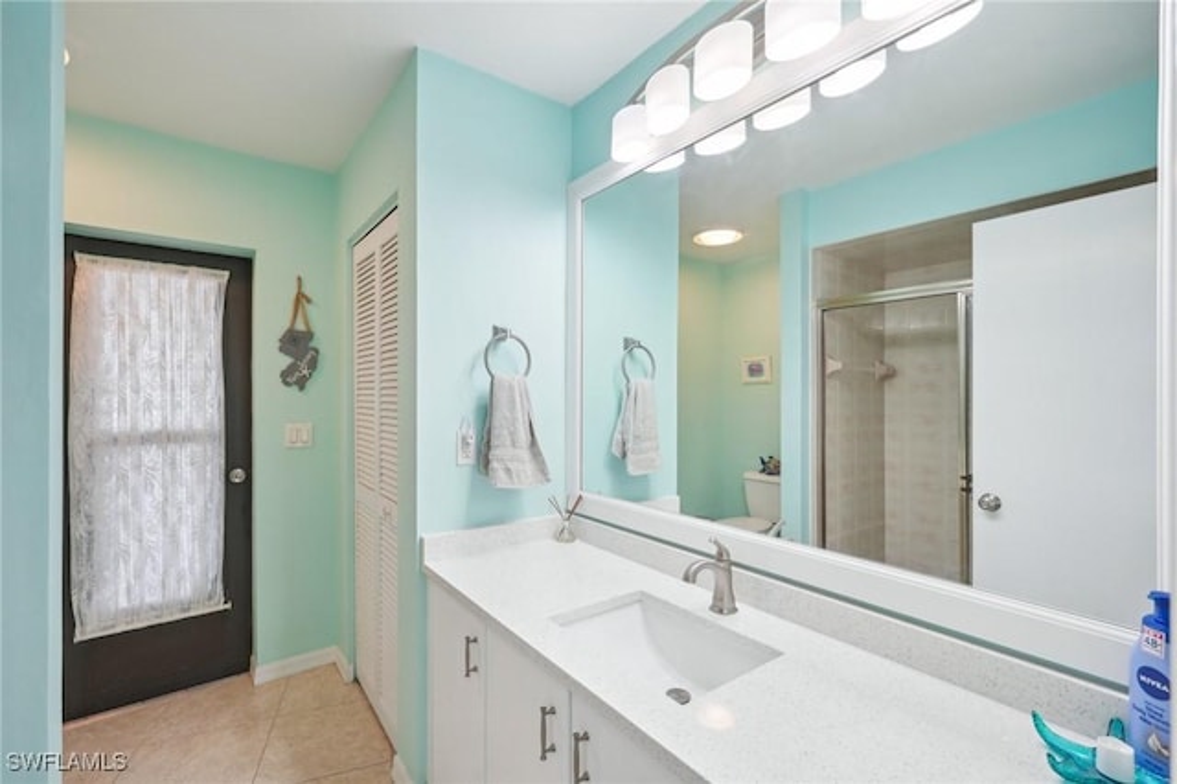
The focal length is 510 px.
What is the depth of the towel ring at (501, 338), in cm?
172.0
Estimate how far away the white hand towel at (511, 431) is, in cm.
164.8
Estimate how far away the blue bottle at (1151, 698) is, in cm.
65.0
